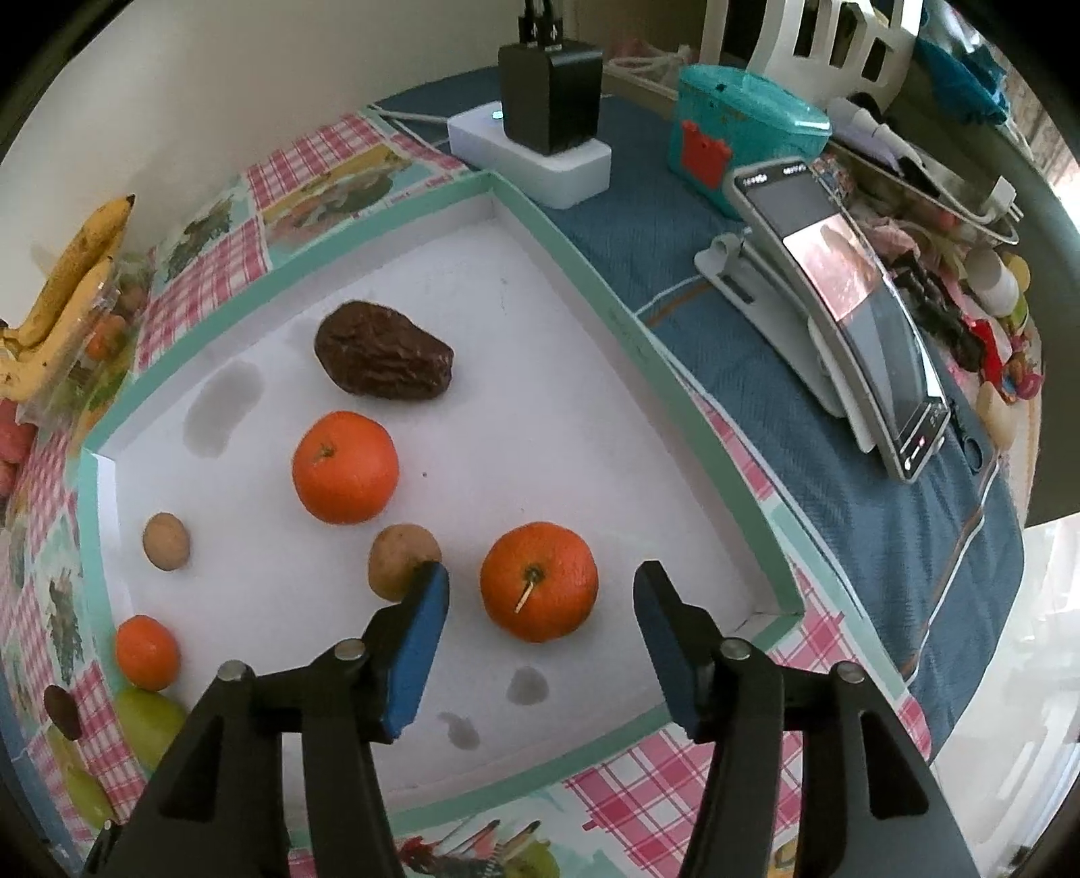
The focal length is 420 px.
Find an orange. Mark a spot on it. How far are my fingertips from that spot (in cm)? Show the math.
Where the fingertips would meet: pixel (541, 578), depth ≈ 12.9 cm
Orange: pixel (538, 574), depth ≈ 11.1 cm
Forward = object depth − fingertip depth = 11.1 − 12.9 = -1.8 cm
Right of the fingertips ≈ -0.1 cm
Down from the fingertips ≈ -0.6 cm
Total distance = √(forward² + right² + down²) = √((-1.8)² + (-0.1)² + (-0.6)²) = 1.9 cm
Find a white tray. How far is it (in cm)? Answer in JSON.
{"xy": [549, 425], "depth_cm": 15.4}
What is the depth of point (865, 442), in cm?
14.1
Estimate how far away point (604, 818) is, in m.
0.109
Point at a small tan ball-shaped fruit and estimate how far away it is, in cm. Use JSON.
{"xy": [403, 547], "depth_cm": 11.8}
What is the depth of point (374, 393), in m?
0.148
